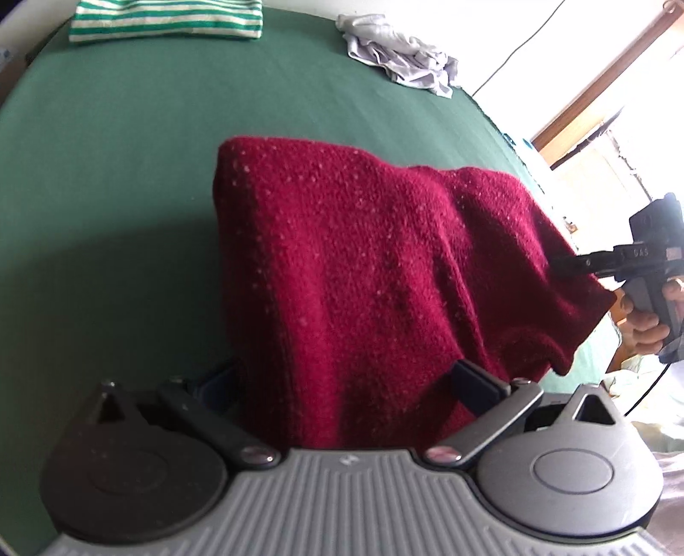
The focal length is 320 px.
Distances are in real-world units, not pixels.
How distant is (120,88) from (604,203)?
8.886 ft

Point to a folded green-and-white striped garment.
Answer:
(166, 19)

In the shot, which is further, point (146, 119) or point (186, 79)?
point (186, 79)

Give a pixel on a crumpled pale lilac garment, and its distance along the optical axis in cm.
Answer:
[397,56], 42.1 cm

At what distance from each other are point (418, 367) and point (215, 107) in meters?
0.248

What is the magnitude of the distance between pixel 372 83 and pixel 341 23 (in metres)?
0.191

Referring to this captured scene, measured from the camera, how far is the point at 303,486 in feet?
0.173

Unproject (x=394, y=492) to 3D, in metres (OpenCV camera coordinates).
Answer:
(0.008, 0.039, 0.051)

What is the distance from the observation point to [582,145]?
1.236 metres

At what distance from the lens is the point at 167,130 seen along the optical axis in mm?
186

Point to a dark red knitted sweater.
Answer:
[376,274]

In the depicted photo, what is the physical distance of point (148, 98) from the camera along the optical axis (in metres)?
0.190

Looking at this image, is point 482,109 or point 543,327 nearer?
point 543,327

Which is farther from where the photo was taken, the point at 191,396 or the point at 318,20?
the point at 318,20

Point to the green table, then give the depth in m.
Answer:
(107,171), 0.151 m

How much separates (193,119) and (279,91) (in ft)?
0.333

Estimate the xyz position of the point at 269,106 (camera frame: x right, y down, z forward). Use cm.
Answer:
(-7.5, -16.2, 24.6)

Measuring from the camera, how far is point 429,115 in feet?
1.284

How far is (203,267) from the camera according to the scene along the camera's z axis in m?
0.159

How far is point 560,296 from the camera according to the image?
0.218m

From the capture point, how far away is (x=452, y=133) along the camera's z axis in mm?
396
